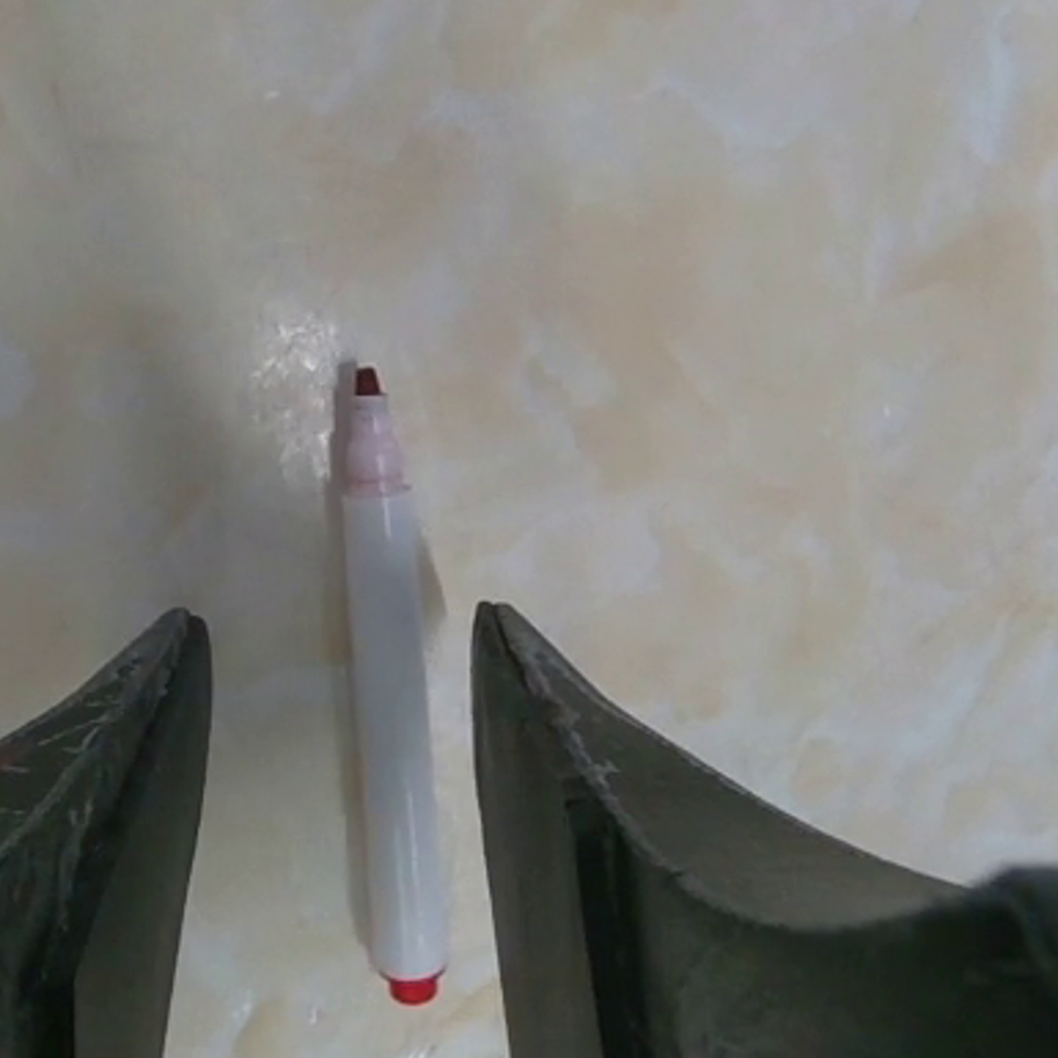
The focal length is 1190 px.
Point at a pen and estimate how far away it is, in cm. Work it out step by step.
Pixel: (380, 509)
Endpoints: (368, 369), (413, 1005)
Span in pixels = √((413 − 368)² + (1005 − 369)²) = 638 px
Real span ≈ 9.1 cm
Distance from the camera = focal length × real span ÷ span in pixels = 1190 × 9.1 ÷ 638 = 17.0 cm
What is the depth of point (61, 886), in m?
0.075
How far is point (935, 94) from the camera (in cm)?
17.2
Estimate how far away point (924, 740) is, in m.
0.190
